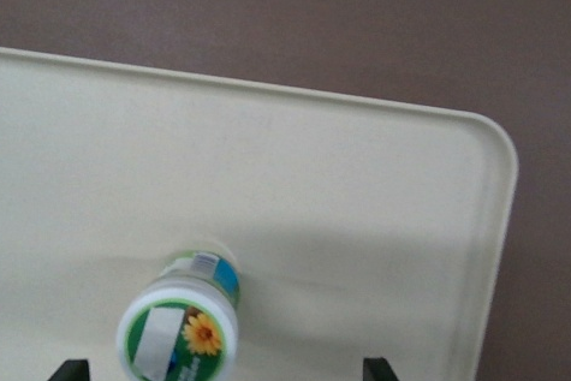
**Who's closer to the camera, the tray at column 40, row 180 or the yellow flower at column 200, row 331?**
the yellow flower

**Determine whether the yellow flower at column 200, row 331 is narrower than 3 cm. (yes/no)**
yes

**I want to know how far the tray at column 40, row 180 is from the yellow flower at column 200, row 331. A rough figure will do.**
15 cm

